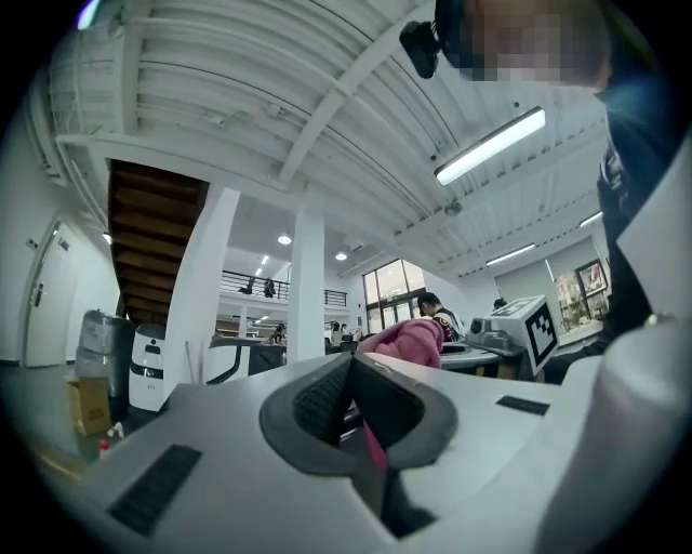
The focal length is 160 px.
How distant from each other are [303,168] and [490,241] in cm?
388.1

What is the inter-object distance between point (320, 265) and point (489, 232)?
10.920ft

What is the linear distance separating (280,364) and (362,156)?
2.11 meters

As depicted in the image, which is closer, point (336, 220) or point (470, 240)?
point (336, 220)

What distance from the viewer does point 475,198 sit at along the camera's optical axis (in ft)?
5.65

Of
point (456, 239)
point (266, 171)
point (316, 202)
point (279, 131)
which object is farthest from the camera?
point (456, 239)

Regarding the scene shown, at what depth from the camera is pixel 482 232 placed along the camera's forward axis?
2615 millimetres

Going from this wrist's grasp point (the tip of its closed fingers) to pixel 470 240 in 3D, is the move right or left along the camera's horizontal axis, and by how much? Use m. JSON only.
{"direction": "right", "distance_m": 2.513}

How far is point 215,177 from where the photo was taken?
1112mm

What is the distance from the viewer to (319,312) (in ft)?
4.04

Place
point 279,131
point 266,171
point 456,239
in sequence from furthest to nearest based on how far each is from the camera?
point 456,239, point 266,171, point 279,131

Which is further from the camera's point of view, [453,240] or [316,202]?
[453,240]

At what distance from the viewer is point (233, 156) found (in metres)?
1.11

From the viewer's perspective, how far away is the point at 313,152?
1.33 metres

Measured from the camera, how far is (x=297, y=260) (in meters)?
1.35

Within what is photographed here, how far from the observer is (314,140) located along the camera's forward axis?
105.0 cm

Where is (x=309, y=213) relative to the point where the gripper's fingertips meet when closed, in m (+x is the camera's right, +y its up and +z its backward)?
(-0.390, 0.629, -1.411)

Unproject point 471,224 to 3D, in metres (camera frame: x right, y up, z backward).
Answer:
(2.154, 0.842, -2.409)

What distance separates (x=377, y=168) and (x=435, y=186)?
77.9cm

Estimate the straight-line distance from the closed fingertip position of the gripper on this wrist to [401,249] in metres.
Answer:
2.71

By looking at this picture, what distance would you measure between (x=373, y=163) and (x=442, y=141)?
0.73 metres

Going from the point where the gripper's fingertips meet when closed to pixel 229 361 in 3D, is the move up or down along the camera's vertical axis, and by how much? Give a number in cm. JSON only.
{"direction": "down", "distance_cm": 68.4}

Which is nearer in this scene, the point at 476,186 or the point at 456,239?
the point at 476,186

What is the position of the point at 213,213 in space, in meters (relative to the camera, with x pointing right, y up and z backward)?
(-1.161, 0.506, -1.122)

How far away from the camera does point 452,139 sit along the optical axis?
115.6 centimetres

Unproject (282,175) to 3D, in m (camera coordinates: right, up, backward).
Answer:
(-0.617, 0.904, -1.335)

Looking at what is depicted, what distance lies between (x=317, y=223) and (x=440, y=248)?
2763mm
